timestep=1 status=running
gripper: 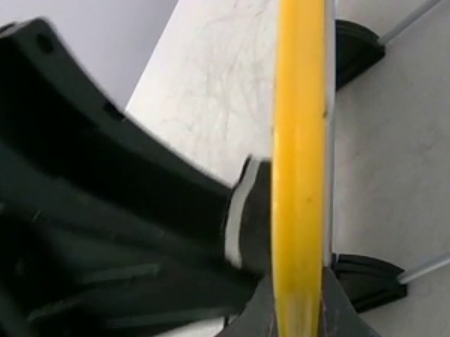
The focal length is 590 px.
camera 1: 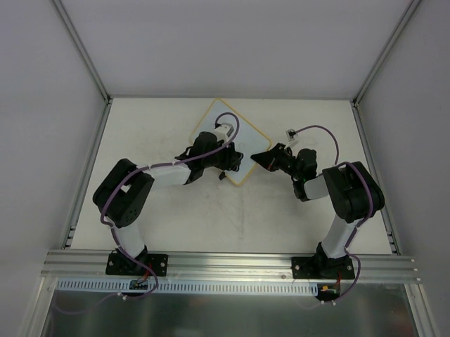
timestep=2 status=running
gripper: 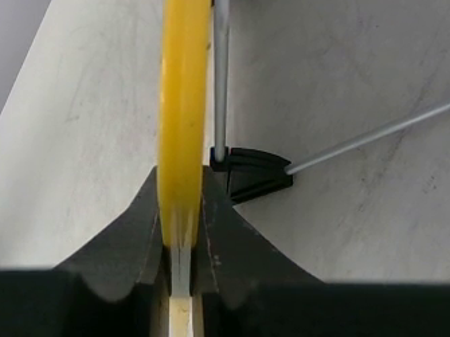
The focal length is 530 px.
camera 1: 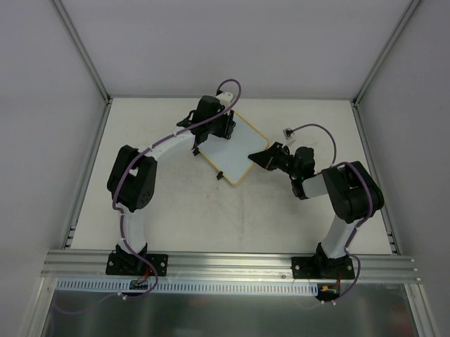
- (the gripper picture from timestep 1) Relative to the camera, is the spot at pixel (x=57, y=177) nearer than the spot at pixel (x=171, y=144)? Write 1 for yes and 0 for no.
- 1
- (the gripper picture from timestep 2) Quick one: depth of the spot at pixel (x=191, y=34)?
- The spot at pixel (x=191, y=34) sits about 8.2 centimeters away.
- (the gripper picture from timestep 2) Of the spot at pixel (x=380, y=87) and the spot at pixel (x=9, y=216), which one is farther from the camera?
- The more distant is the spot at pixel (x=9, y=216).
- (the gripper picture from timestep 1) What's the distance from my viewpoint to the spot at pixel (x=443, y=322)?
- The depth is 22.5 centimeters.
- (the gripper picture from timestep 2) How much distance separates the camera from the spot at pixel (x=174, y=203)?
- 8.9 centimeters.
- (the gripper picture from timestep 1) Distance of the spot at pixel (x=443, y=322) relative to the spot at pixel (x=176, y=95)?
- approx 43.6 centimeters
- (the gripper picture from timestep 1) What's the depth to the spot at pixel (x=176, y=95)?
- Around 61.5 centimeters.
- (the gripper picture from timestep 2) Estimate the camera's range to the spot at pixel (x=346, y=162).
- Somewhere near 24.1 centimeters.
